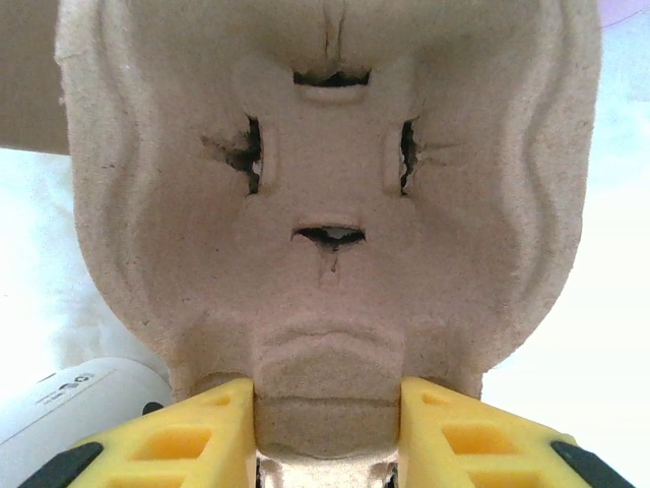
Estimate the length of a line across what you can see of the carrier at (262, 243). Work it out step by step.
Real size ≈ 9.6 cm
Opposite edges: (79, 243), (577, 243)
Size in the image = 577 - 79 = 498 px
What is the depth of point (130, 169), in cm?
7.4
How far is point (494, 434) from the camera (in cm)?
7.0
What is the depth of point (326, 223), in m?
0.099
